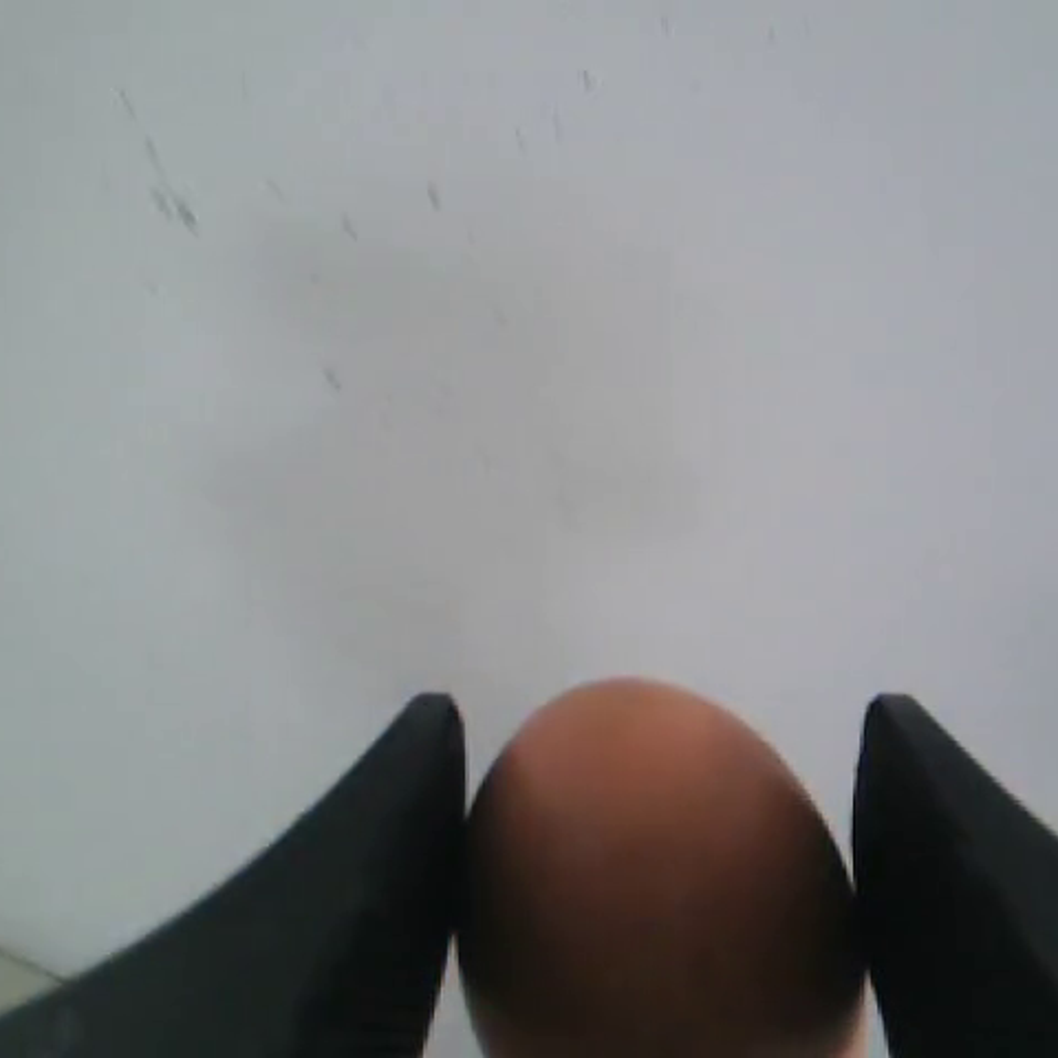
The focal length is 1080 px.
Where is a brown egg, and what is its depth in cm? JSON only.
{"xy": [657, 913], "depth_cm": 10.1}
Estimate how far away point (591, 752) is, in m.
0.111
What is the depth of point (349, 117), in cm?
36.0
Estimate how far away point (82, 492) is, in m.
0.422
